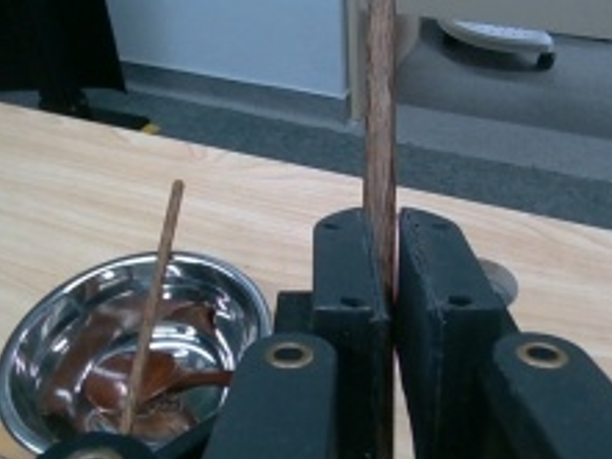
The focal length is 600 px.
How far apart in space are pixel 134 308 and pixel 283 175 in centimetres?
18.7

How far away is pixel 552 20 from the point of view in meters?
1.319

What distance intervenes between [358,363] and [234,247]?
36.0cm

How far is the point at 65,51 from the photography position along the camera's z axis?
1485 millimetres

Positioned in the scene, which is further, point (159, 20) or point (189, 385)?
point (159, 20)

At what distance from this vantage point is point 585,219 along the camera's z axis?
4.317 ft

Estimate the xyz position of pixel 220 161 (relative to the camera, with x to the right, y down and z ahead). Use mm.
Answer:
(-72, -58, 517)

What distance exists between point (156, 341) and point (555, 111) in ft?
5.201

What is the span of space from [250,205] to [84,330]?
6.57 inches

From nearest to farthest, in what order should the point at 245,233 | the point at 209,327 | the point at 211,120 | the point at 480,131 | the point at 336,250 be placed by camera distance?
the point at 336,250, the point at 209,327, the point at 245,233, the point at 480,131, the point at 211,120

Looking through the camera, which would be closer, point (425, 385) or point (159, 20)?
point (425, 385)

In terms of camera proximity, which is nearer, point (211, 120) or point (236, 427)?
point (236, 427)

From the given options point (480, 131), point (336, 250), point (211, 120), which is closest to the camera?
point (336, 250)

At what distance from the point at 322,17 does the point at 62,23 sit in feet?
2.146

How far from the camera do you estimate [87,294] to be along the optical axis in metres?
0.345

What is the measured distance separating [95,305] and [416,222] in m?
0.287

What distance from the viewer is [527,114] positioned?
166.5 cm

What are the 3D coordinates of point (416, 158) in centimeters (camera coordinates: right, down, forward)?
(28.8, -18.3, 154.2)

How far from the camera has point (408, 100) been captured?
5.786 ft

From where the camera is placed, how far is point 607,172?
1.437m

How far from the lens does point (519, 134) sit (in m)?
1.597

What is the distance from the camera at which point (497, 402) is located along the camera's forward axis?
67mm

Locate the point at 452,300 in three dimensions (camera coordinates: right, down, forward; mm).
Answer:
(19, 9, 76)
